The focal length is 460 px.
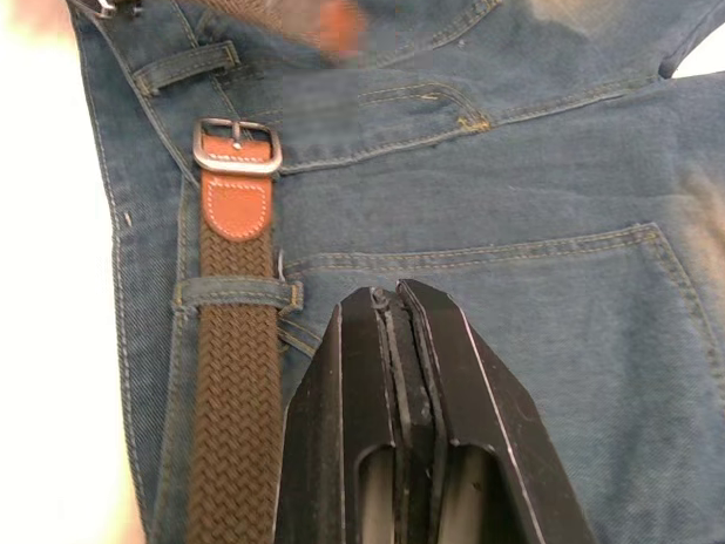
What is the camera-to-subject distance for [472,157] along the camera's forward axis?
0.220 metres

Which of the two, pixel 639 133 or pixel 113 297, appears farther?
pixel 639 133

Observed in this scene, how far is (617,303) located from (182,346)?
18.2 centimetres

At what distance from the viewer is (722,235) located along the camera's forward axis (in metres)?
0.239

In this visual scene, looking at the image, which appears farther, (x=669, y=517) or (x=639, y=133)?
(x=639, y=133)

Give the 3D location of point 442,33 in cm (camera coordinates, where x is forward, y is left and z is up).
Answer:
(25.7, -4.5, 13.5)

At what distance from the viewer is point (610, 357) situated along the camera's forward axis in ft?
0.629

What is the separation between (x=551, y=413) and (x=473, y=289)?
0.056m

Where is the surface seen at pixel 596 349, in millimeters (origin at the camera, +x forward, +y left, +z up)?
(192, -98, -32)

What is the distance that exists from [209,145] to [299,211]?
0.137 feet

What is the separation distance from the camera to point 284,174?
0.626ft

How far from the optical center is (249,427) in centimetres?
13.0

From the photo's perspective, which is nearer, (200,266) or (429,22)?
(200,266)

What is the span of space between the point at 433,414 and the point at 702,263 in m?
0.230

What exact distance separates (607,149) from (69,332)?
264 millimetres

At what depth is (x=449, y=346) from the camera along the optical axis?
0.069 meters

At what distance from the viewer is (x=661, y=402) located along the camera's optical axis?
0.184m

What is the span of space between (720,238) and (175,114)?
0.892 ft

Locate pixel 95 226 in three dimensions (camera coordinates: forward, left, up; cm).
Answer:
(16.3, 9.6, 1.6)

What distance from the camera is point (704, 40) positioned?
318 mm

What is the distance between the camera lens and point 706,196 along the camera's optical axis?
252 millimetres
